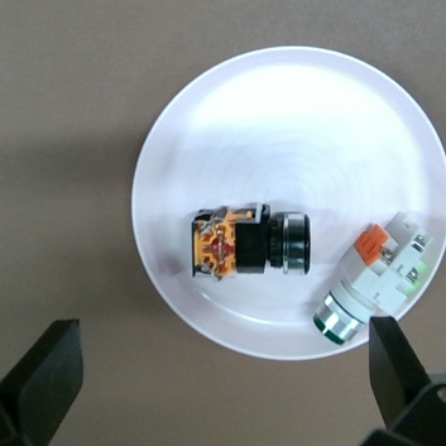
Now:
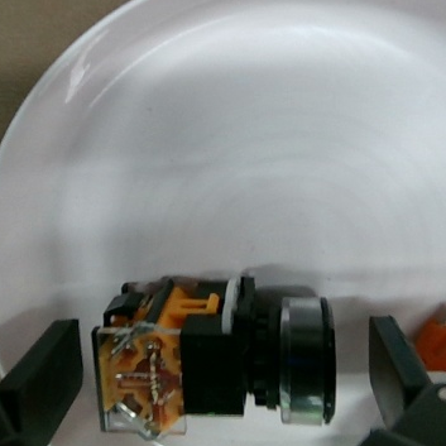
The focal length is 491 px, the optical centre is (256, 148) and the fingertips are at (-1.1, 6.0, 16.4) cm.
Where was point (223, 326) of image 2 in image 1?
[256, 220]
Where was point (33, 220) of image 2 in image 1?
[159, 174]
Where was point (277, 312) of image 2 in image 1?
[282, 220]
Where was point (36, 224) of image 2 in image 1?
[160, 178]
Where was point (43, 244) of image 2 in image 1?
[163, 187]
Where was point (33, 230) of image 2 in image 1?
[158, 181]
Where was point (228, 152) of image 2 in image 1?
[256, 140]
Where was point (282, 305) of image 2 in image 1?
[284, 217]
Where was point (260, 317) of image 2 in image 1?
[273, 222]
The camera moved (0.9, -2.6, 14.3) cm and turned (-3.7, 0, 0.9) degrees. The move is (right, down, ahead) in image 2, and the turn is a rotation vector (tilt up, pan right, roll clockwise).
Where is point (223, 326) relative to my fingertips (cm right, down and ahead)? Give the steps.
Match in image 1: (256, 220)
Lens distortion: small
With the camera's turn undone = (256, 220) rotated by (3.7, 0, -0.9) degrees = (257, 188)
Disparity in y = 188 − 326 = -138 px
Pixels from centre = 188 − 148 = 40 px
Depth = (focal length × move down − pixels from centre × move ahead) / disparity = (491 × (-2.6) − 40 × 14.3) / (-138) = (-1276.6 − 572) / (-138) = -1848.6 / (-138) = 13.4 cm
Right of the camera = (x − centre x) × depth / focal length = (223 − 256) × 13.4 / 491 = -0.9 cm
Down from the camera = (y − centre y) × depth / focal length = (326 − 148) × 13.4 / 491 = 4.9 cm
Offset = (right, down, depth) − fingertips = (-0.9, 4.9, 13.4) − (-1.1, 6.0, 16.4) = (0.2, -1.1, -3.0) cm
Between the fingers? maybe
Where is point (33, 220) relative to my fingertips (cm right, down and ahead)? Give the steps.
Match in image 1: (159, 174)
Lens distortion: small
With the camera's turn undone = (159, 174) rotated by (3.7, 0, -0.9) degrees = (159, 144)
Disparity in x = 159 − 33 = 126 px
Pixels from centre = 159 − 256 = -97 px
Depth = (focal length × move right − pixels from centre × move ahead) / disparity = (491 × 0.9 − (-97) × 14.3) / 126 = (441.9 − (-1387.1)) / 126 = 1829 / 126 = 14.5 cm
Right of the camera = (x − centre x) × depth / focal length = (33 − 256) × 14.5 / 491 = -6.6 cm
Down from the camera = (y − centre y) × depth / focal length = (220 − 148) × 14.5 / 491 = 2.1 cm
Offset = (right, down, depth) − fingertips = (-6.6, 2.1, 14.5) − (-1.1, 6.0, 16.4) = (-5.5, -3.9, -1.9) cm
Between the fingers? no
